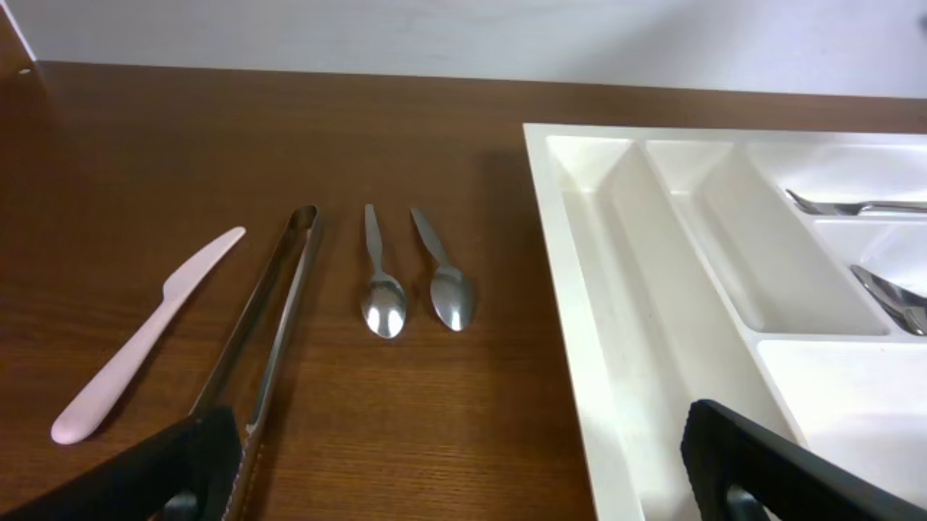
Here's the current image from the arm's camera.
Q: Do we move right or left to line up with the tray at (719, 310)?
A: right
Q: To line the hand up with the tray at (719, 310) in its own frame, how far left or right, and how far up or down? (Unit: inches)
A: right 5.4, then down 2.5
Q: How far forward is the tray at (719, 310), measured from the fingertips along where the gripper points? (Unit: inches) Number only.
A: 5.7
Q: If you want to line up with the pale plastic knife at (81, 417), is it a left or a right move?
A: left
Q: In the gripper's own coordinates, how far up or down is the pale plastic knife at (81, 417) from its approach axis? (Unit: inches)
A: down 4.1
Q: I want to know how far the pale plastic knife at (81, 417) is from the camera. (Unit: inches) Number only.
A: 9.3
